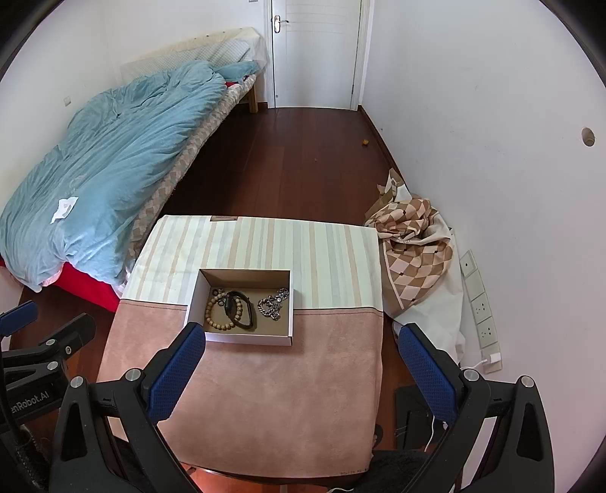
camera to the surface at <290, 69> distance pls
about 1.719 m

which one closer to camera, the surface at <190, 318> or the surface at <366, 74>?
the surface at <190, 318>

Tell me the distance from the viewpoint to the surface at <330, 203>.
about 1.254 m

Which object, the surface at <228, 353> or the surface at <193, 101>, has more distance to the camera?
the surface at <193, 101>

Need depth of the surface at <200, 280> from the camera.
about 0.409 m

